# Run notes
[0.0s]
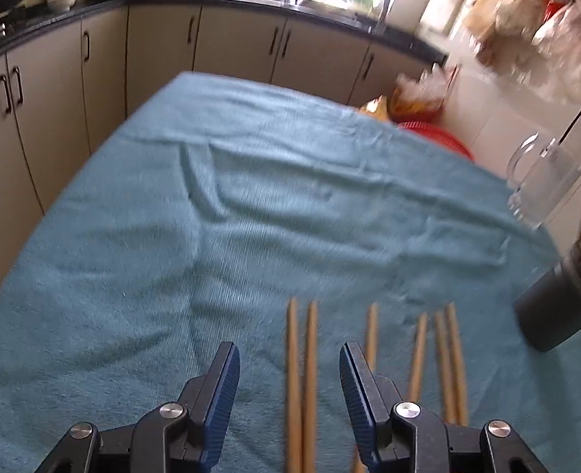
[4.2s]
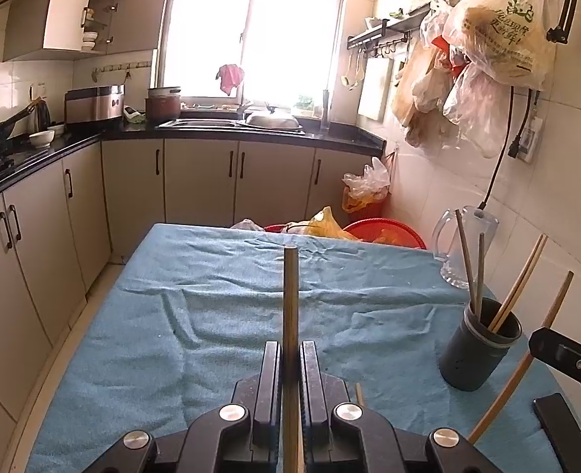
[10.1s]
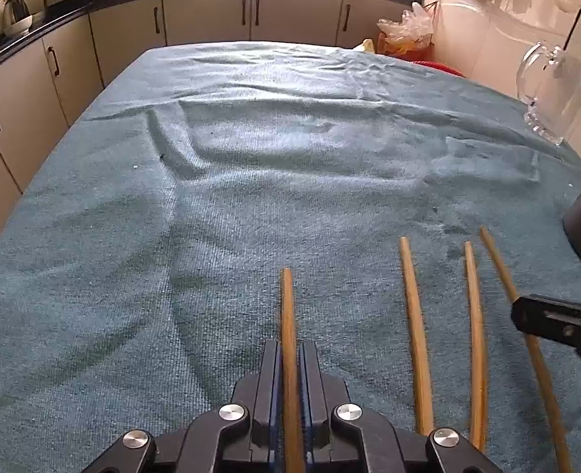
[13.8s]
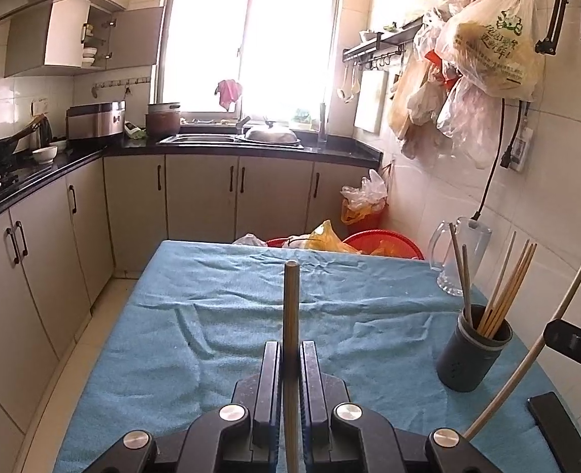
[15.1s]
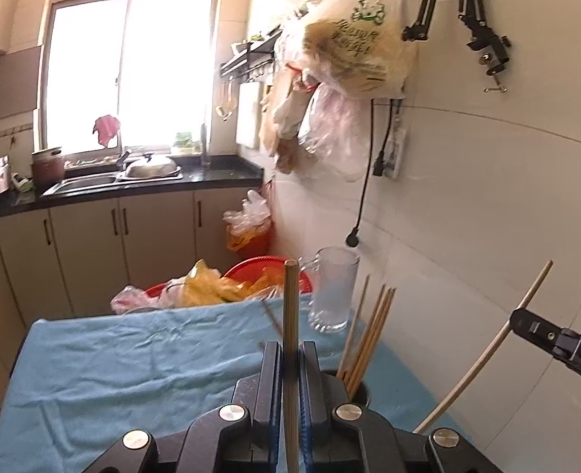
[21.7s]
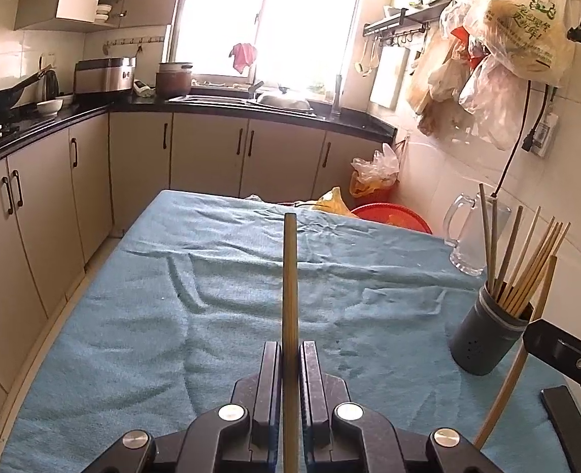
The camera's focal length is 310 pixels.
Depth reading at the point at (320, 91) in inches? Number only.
74.7
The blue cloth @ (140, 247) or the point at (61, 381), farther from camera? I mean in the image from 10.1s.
blue cloth @ (140, 247)
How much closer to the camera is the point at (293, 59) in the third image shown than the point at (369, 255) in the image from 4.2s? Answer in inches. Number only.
10.2
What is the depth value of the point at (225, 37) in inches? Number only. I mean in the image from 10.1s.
44.4
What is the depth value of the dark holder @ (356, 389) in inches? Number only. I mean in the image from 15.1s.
13.4
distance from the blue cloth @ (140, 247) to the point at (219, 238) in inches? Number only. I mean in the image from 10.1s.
1.7
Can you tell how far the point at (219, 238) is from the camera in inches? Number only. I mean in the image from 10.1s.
6.4
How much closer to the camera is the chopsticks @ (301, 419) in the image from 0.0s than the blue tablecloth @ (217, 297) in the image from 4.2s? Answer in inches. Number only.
10.7
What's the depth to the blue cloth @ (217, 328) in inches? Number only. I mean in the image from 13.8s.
16.5
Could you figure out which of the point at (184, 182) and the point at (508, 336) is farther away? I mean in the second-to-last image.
point at (184, 182)
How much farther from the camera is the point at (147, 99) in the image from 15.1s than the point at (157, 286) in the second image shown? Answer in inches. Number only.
50.6
